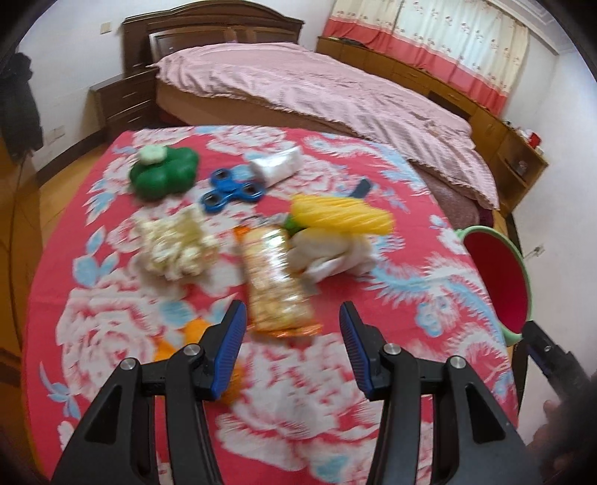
Input: What is the depth value of the green pepper-shaped toy at (163, 172)? Answer in inches.
Output: 8.6 in
Input: Give me the range from the camera to the yellow corn-like toy at (343, 216). Answer in inches.
Output: 6.4 in
Input: What's the distance to the white crumpled tissue at (331, 257) from the camera position? Answer in inches.
Output: 6.9 in
Input: How far is the blue fidget spinner at (233, 190) from me, looking through this camera? Answer in inches.
Output: 9.4 in
Input: Is the snack wrapper at (276, 283) or is the white packet at (276, 166) the farther one from the camera?
Output: The white packet
